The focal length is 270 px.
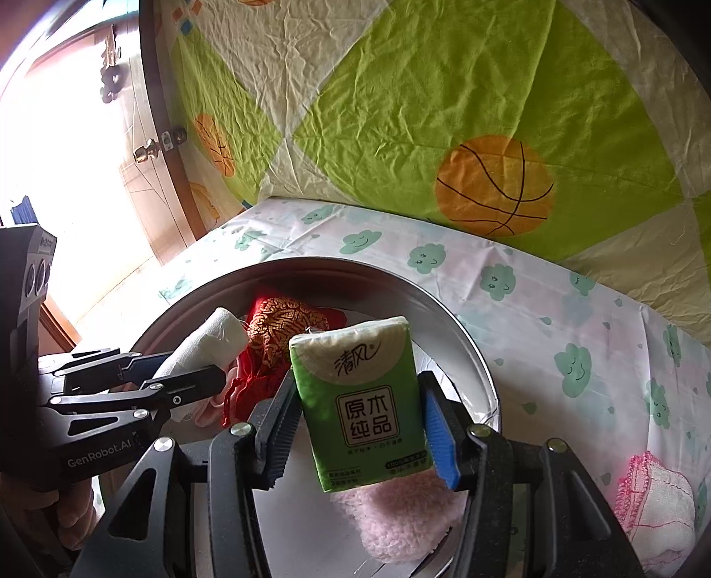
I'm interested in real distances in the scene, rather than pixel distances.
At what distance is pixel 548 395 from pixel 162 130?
0.879 meters

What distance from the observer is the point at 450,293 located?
0.898 ft

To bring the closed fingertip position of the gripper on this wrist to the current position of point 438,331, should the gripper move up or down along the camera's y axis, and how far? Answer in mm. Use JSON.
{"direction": "up", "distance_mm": 19}

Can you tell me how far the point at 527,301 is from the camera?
0.254 metres

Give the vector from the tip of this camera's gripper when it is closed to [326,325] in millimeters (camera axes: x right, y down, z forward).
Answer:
(-27, -21, 88)

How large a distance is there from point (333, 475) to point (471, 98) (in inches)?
12.80

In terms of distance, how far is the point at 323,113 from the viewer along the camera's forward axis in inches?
11.99

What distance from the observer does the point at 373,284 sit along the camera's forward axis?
0.216 metres

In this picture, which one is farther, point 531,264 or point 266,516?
point 531,264

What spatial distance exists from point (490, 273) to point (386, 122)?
0.219m

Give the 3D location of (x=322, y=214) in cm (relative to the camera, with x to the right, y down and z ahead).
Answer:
(-6.1, -15.5, 43.8)

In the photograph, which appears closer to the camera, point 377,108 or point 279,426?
point 279,426

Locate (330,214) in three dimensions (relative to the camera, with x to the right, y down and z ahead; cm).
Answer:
(-4.7, -15.0, 43.1)

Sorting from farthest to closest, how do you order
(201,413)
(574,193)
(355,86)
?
(355,86), (574,193), (201,413)

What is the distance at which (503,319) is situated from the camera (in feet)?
0.788

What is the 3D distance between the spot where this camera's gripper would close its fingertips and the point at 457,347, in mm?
72

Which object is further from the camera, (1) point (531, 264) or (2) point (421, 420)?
(1) point (531, 264)

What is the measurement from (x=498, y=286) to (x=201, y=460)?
0.986 ft

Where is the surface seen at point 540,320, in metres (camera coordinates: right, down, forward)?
(0.185, 0.015, 0.233)

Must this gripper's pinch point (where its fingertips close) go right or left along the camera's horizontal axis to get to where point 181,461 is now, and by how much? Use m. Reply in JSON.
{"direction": "left", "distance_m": 0.054}

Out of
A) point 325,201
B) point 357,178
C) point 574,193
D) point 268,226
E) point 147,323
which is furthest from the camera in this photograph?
point 325,201

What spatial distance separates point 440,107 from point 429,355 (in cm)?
25.5

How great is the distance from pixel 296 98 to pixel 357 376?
39.7 centimetres

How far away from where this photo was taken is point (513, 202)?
265 mm

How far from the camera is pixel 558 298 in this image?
0.251m

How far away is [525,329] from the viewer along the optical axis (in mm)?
228

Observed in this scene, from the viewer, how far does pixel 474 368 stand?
5.76 inches
